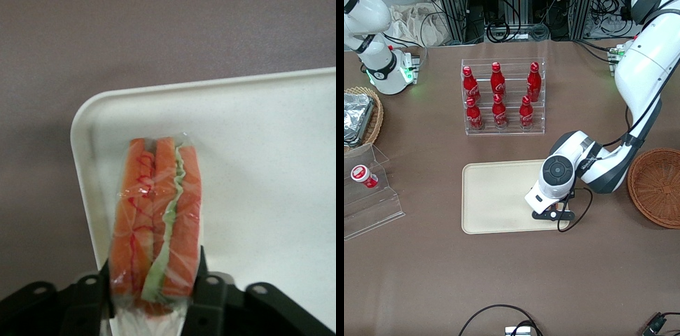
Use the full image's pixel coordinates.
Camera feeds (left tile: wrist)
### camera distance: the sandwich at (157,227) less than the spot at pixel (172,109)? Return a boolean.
True

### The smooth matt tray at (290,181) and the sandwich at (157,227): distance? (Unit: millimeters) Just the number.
118

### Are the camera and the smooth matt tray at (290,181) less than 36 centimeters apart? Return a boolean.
True

